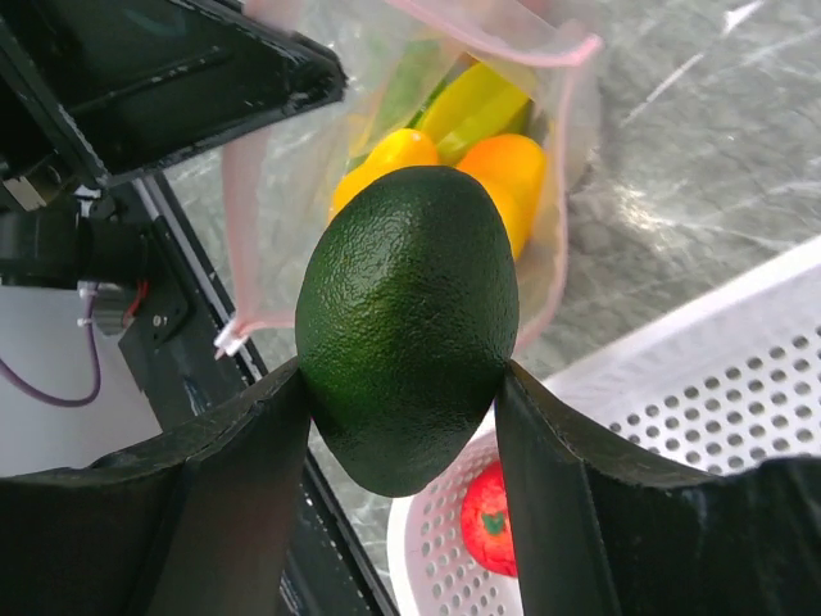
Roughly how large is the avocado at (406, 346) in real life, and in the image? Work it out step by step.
True size ≈ 8.9 cm
Edge pixels: (406, 168), (406, 496)
Size in the image = 496 - 168 = 328 px
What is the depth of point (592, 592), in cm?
6.7
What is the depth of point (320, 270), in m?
0.119
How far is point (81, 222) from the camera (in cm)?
44.4
